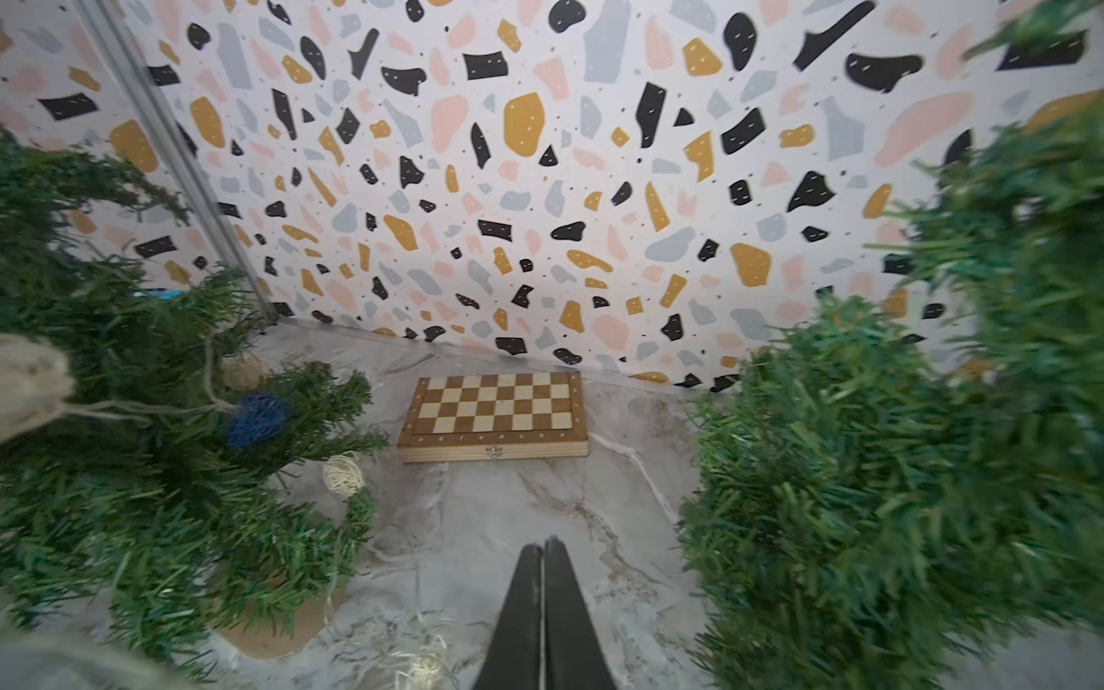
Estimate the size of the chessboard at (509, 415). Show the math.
Real size ≈ 23.9 cm
Edges: (404, 420), (584, 413)
Size in pixels = √((584 - 404)² + (420 - 413)²) = 180 px
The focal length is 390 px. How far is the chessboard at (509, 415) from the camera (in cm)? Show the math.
Depth = focal length · real size / size in pixels = 390 · 23.9 / 180 = 51.8 cm
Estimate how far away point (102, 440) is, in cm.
20.4
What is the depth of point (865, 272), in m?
0.454
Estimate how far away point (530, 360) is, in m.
0.673
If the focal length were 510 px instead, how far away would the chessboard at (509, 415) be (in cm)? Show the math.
Depth = focal length · real size / size in pixels = 510 · 23.9 / 180 = 67.7 cm
